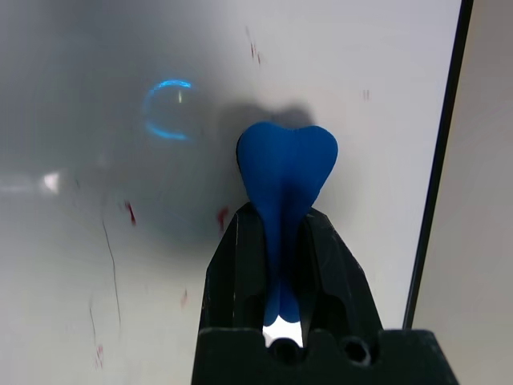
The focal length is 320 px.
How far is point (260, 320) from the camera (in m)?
0.079
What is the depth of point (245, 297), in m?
0.076
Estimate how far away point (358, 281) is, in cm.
8.3
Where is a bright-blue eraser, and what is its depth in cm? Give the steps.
Position in the image: (284, 172)
Opposite edges: (287, 128), (287, 320)
Size in the image = 320 - 128 = 192 px
Physical size ~ 6.9 cm
Depth = focal length * physical size / size in the image = 320 * 6.9 / 192 = 11.5 cm
